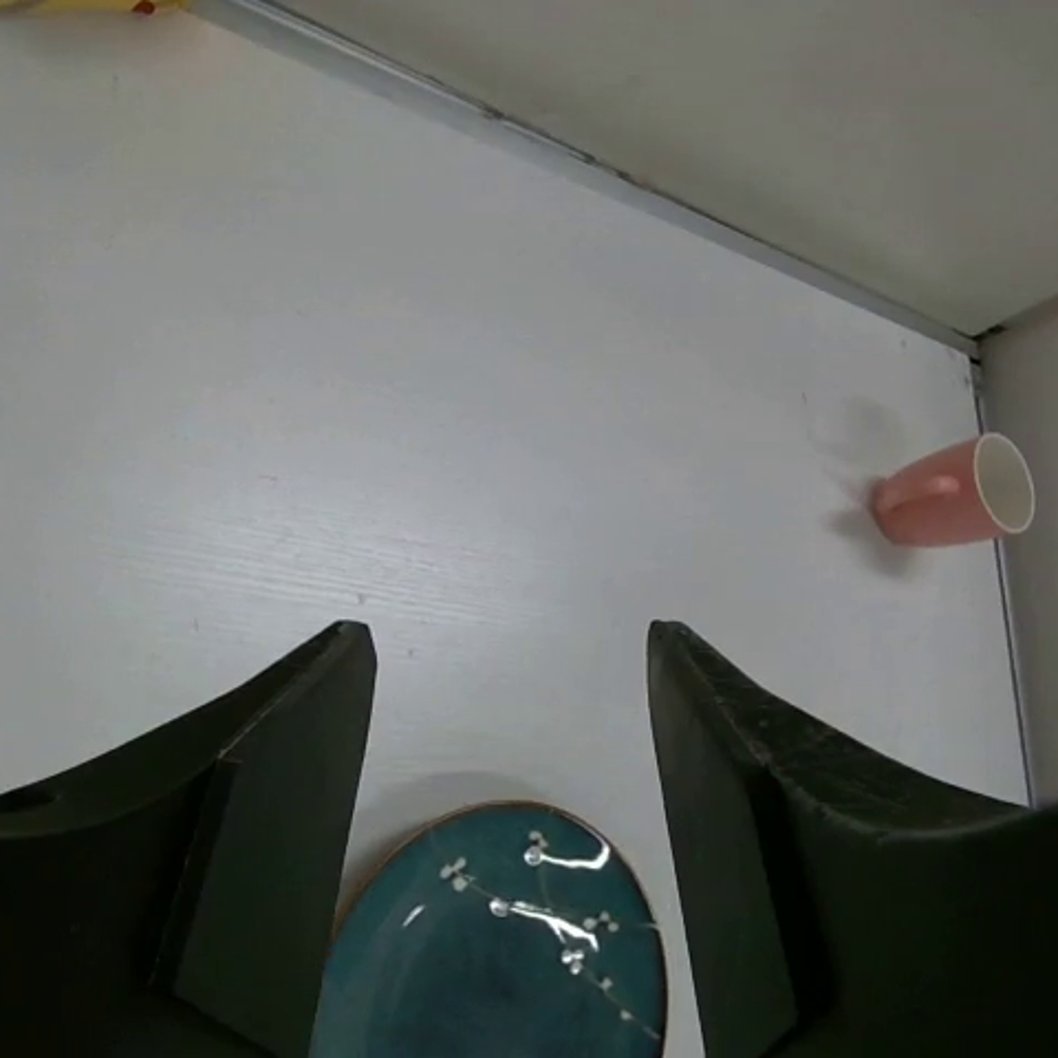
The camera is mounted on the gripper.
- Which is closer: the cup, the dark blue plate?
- the dark blue plate
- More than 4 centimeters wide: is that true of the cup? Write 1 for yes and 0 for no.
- 1
